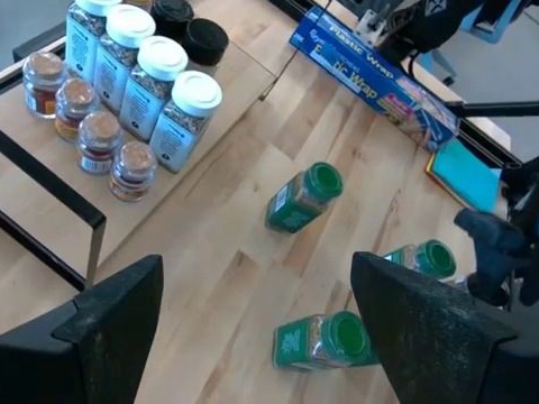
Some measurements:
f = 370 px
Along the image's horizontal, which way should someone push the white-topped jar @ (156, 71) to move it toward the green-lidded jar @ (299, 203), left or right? Right
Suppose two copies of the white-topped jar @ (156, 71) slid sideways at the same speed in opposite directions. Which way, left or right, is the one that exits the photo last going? Right
